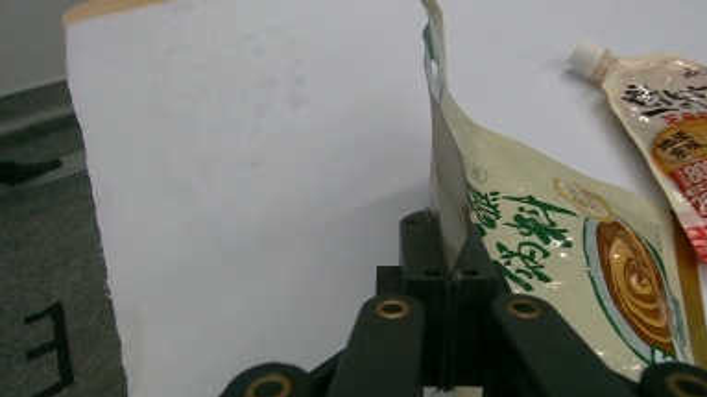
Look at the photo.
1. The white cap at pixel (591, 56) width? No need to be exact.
22 millimetres.
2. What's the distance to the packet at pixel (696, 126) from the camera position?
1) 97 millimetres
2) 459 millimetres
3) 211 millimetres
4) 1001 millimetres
3
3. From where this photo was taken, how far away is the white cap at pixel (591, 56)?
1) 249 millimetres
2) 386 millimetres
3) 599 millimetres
1
